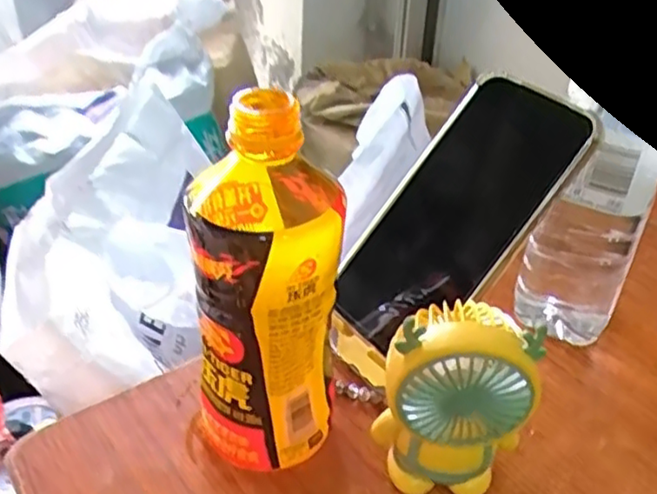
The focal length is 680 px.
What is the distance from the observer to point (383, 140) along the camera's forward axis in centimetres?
65.4

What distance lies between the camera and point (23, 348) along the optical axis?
0.43 metres

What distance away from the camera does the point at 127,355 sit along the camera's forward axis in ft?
1.68

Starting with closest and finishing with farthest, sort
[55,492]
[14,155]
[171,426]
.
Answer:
[55,492], [171,426], [14,155]

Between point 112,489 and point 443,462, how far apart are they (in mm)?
166

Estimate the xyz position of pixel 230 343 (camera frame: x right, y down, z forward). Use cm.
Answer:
(-4.5, 4.4, 31.4)

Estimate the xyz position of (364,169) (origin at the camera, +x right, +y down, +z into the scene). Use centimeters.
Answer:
(3.4, -7.3, 63.2)

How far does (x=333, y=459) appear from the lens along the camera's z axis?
0.36 meters

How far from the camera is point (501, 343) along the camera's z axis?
11.34 inches

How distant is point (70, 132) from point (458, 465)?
0.78 metres

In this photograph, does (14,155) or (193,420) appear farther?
(14,155)

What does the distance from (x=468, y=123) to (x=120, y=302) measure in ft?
1.28

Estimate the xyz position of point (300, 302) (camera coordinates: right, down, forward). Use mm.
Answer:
(-12, 24, 294)

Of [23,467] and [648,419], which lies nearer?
[23,467]

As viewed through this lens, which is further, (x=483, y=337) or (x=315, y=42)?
(x=315, y=42)

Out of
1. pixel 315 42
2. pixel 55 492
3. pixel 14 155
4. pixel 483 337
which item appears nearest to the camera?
pixel 483 337

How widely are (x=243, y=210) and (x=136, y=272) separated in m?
0.39

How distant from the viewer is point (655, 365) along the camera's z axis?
1.408 feet

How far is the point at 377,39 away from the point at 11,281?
1190mm

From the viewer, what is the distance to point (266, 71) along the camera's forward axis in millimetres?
1708

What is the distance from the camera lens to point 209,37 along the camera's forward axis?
49.66 inches

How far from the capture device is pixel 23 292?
555 millimetres

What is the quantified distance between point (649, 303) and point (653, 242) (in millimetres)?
80
